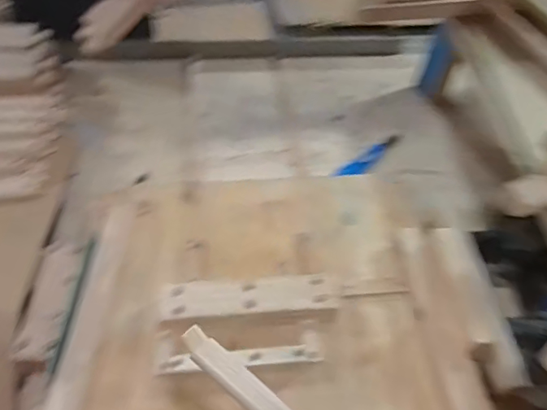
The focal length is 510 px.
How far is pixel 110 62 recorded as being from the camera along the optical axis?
3.523 ft

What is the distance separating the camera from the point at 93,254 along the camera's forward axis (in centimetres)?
74.6

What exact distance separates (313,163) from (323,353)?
388 mm

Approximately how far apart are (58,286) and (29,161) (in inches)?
9.77

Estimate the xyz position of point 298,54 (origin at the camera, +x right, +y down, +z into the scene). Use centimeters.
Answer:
(5.8, -35.6, 117.7)

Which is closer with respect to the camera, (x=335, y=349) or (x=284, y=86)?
(x=335, y=349)

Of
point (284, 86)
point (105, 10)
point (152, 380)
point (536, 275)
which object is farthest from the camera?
point (284, 86)

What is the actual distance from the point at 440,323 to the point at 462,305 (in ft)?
0.13

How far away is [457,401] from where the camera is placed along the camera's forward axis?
0.67m

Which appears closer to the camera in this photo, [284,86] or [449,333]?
[449,333]

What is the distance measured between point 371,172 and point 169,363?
0.50 meters

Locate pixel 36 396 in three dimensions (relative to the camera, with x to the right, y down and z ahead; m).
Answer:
(-0.312, 0.250, 0.671)

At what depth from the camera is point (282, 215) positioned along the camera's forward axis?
872 millimetres

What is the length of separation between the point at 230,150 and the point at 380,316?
440 mm

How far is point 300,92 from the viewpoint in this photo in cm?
111.2

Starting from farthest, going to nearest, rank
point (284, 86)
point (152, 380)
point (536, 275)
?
point (284, 86) → point (536, 275) → point (152, 380)

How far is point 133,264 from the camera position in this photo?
2.499 ft

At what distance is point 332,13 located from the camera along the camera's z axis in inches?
102.95

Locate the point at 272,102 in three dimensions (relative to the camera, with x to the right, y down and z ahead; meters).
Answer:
(-0.003, -0.225, 1.090)

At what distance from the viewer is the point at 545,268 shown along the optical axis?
31.96 inches

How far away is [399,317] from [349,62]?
2.104ft

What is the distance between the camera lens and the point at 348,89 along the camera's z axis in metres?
1.12

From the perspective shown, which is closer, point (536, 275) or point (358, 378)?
point (358, 378)
